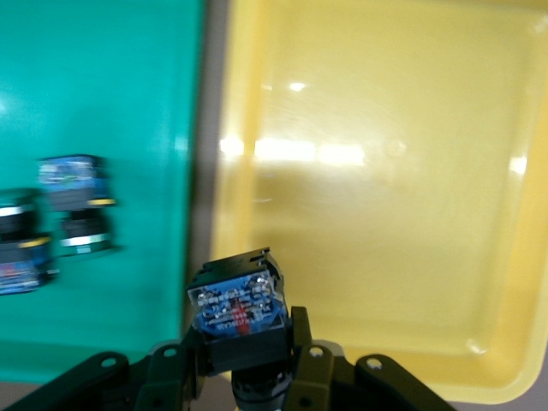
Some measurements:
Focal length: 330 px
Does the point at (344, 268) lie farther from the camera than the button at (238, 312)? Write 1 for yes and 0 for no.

1

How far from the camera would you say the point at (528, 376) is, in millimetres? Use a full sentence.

The camera is separated from the point at (528, 376) by 263mm.

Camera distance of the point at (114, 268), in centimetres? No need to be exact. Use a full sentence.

From where the picture was taken, the point at (114, 268) is about 27cm away.

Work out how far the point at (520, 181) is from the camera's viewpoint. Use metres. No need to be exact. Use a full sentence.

Along the camera's viewing axis, the point at (520, 181) is 0.27m out.

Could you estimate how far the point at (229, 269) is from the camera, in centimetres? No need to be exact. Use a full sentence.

From where the picture was taken, the point at (229, 269) is about 14cm away.

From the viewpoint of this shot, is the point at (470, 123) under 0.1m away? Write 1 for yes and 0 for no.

0

